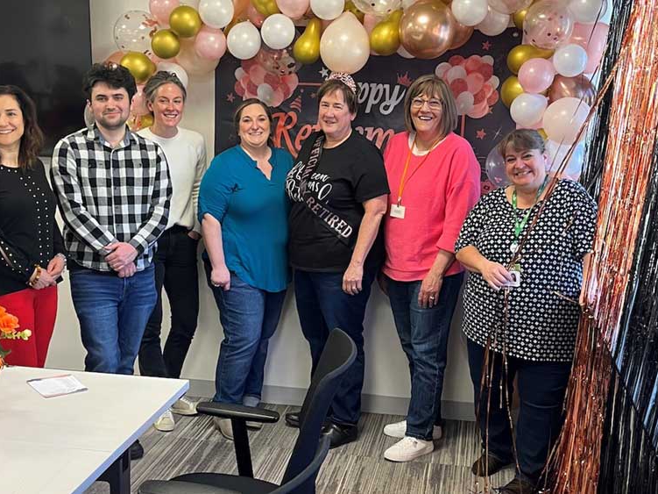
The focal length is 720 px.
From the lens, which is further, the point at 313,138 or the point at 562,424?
the point at 313,138

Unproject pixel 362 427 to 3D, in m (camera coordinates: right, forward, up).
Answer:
(0.15, 3.33, -0.83)

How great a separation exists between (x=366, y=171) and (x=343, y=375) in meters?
1.58

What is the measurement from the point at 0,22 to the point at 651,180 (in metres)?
2.98

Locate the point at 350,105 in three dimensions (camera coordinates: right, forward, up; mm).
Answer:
(84, 2903, 566)

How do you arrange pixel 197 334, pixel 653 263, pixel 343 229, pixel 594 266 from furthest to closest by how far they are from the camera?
pixel 197 334 → pixel 343 229 → pixel 594 266 → pixel 653 263

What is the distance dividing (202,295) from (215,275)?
510 millimetres

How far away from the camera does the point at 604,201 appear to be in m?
2.33

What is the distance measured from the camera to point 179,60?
10.6ft

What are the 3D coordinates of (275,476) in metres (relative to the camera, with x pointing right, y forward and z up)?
(-0.21, 2.83, -0.90)

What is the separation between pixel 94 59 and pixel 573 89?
2186 millimetres

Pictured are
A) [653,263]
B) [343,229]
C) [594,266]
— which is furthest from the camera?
[343,229]

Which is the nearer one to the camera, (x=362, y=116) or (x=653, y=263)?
(x=653, y=263)

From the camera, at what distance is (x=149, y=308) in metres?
2.84

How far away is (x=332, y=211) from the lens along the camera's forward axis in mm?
2946

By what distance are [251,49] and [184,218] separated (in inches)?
30.6

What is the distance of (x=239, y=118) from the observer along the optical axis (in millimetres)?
2976

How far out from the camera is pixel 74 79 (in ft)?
11.0

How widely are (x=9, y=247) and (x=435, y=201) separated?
1589 mm

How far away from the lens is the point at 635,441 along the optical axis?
173cm

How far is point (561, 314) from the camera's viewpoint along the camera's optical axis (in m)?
2.43

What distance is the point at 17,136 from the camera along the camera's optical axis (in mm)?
2513

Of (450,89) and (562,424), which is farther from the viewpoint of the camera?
(450,89)
